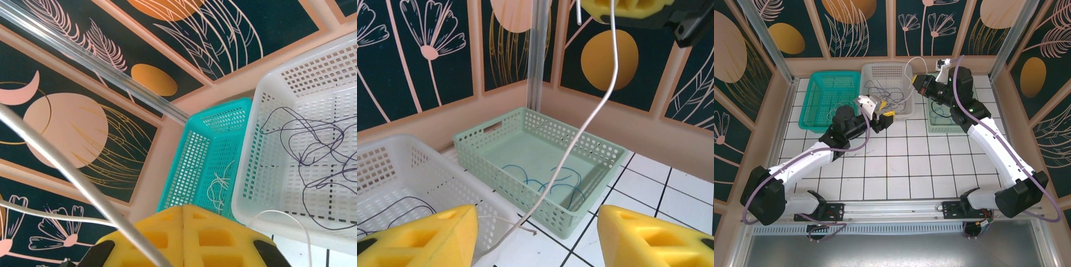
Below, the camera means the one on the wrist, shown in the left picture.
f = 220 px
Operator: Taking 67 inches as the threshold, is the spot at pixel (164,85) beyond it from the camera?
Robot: no
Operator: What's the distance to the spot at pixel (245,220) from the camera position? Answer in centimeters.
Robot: 39.1 centimeters
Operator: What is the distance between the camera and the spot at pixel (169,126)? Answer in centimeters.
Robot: 92.5 centimeters
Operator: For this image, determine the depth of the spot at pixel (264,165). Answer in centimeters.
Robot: 46.4 centimeters
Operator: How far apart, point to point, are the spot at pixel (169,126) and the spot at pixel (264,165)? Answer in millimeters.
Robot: 521 millimeters
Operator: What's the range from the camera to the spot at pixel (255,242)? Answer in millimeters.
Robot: 62 millimeters
